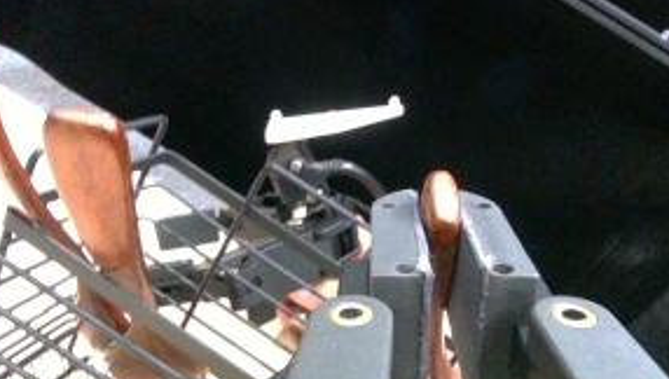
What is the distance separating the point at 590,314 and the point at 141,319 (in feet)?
0.407

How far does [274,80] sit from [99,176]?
3.947ft

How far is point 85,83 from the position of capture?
1.462m

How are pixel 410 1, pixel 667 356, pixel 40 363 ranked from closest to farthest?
pixel 40 363
pixel 410 1
pixel 667 356

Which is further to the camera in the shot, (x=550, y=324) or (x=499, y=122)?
(x=499, y=122)

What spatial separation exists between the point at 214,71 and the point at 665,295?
1.261m

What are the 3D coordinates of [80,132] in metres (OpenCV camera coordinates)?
(-0.050, -0.011, 0.107)

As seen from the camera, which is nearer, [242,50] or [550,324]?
[550,324]

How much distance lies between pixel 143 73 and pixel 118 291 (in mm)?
1361

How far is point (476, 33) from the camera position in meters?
1.092

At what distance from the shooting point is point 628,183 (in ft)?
3.621

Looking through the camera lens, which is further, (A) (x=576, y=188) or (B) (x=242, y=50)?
(B) (x=242, y=50)

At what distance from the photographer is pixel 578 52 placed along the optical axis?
3.404 ft

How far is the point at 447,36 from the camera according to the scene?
111.4cm

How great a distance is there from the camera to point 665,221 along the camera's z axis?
1.109 m

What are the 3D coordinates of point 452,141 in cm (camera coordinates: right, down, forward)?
(28.4, -11.5, 119.5)

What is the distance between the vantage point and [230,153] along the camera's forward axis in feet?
4.605

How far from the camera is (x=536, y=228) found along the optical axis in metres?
1.207

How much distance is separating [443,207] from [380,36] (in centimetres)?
112.6

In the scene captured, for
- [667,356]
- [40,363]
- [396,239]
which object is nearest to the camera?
[396,239]

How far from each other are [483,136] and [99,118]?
1137 millimetres

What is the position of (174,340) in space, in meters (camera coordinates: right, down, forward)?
(-0.045, 0.043, 0.147)

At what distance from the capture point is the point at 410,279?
3.08 inches
